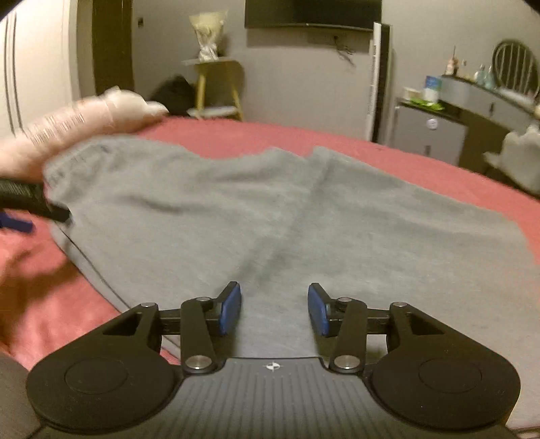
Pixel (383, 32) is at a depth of 1.0 m.
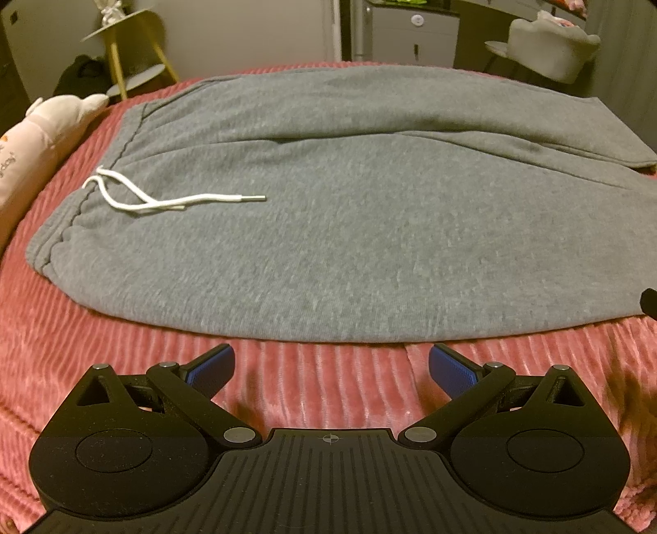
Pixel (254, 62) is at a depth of 1.6 m.
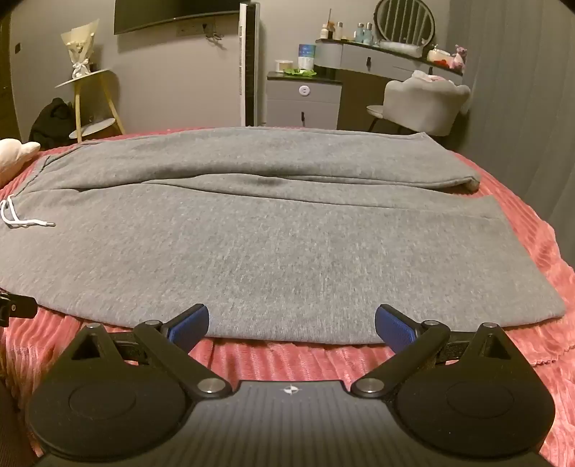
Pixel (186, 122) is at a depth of 1.9 m.
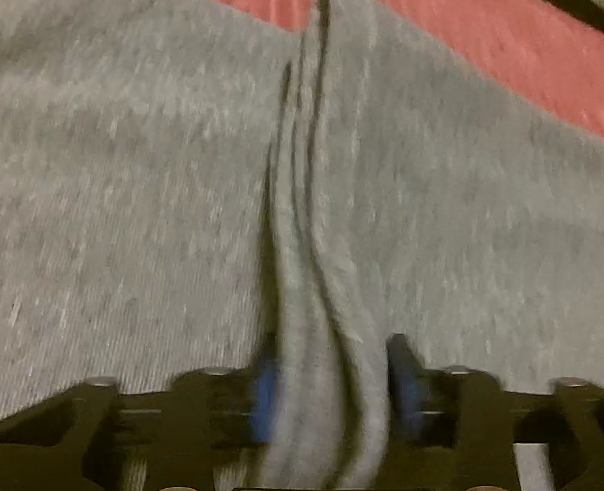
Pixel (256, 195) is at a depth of 0.2 m.
